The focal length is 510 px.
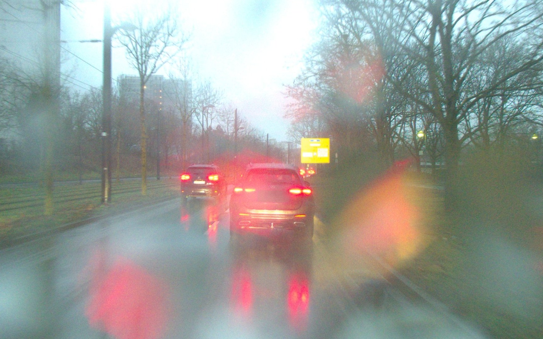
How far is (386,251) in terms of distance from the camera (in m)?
8.46

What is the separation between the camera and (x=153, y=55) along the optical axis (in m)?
21.9

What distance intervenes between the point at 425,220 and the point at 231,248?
6.15 m

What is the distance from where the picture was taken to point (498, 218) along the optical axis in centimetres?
1433

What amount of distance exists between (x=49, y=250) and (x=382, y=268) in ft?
29.8

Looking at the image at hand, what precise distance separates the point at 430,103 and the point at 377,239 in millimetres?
10426

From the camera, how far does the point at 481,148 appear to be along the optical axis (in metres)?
41.4

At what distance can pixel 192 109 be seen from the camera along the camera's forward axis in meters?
32.0

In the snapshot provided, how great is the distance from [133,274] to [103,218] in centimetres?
811

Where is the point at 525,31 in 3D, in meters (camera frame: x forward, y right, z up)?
(9.94, 4.99, 2.58)

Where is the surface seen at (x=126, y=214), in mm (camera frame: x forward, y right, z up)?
(16334, -4706, -1381)

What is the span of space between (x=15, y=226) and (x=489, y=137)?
124 feet

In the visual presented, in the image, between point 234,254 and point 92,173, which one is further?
point 92,173

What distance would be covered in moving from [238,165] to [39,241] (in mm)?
4230

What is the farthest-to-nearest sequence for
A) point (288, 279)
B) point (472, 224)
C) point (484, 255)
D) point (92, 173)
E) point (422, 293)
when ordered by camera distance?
point (92, 173), point (472, 224), point (288, 279), point (484, 255), point (422, 293)

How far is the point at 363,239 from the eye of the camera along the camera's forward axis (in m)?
10.4

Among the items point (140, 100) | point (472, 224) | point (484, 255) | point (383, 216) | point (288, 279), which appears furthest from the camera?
point (140, 100)

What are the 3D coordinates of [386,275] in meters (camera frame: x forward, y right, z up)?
(7.66, 1.75, -1.54)

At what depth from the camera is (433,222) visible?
13.7 metres

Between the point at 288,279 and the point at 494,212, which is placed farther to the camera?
the point at 494,212

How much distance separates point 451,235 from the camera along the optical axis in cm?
1057

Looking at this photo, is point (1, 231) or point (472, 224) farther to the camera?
point (472, 224)

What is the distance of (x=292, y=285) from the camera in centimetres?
998
